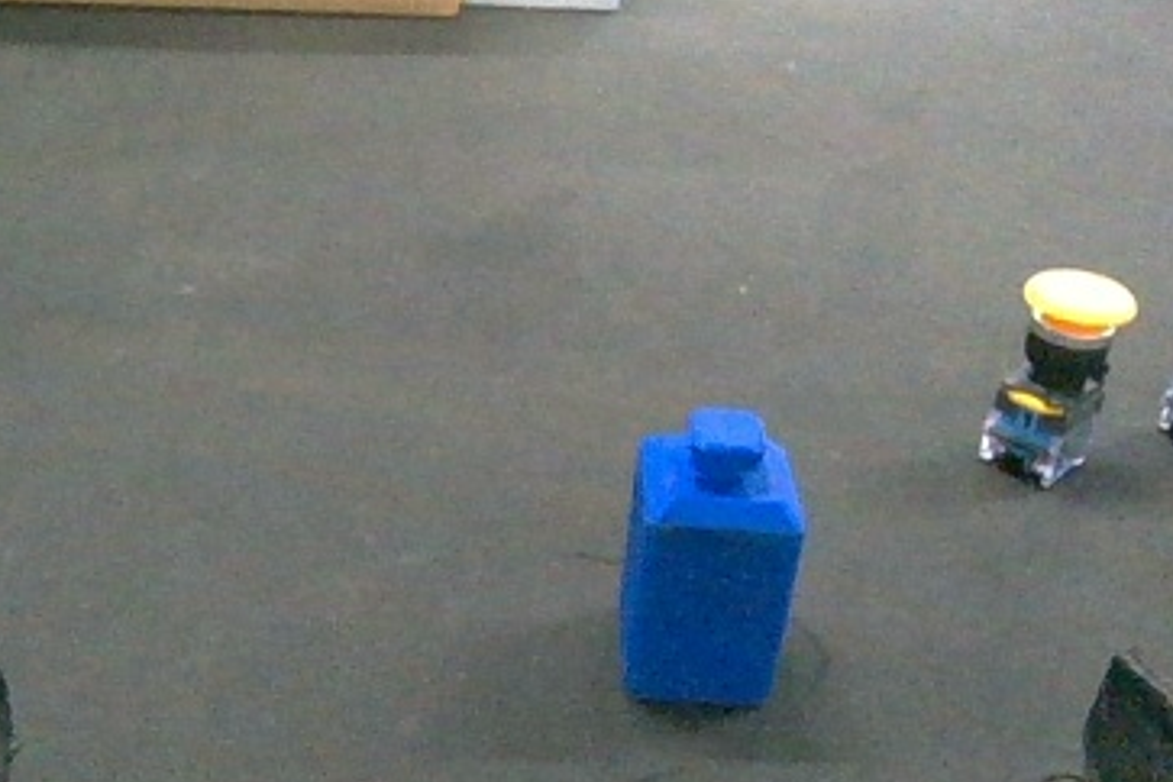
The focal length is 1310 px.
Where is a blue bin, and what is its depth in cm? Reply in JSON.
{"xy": [715, 525], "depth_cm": 37.1}
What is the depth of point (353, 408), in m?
0.56
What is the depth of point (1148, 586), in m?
0.46
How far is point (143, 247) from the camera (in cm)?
70.9
